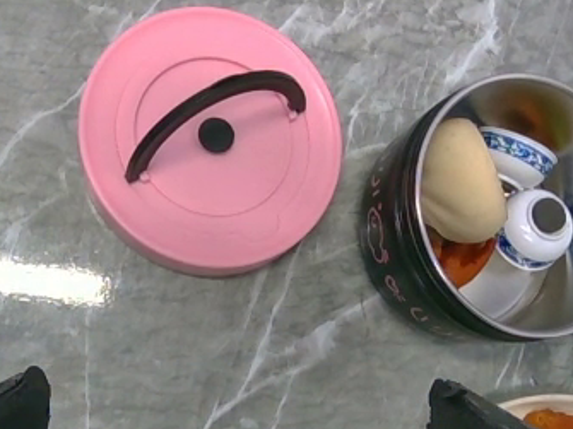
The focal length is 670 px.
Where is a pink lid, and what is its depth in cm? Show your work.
Pixel: (271, 163)
Opposite edges: (112, 45), (304, 237)
Apparent span = sqrt((304 - 112)^2 + (237 - 45)^2) = 272 px
Physical span: about 12.0 cm
Distance from the camera = focal length * physical span / apparent span = 670 * 12.0 / 272 = 29.6 cm
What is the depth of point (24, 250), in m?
0.295
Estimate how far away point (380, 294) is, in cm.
33.7
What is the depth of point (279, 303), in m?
0.324
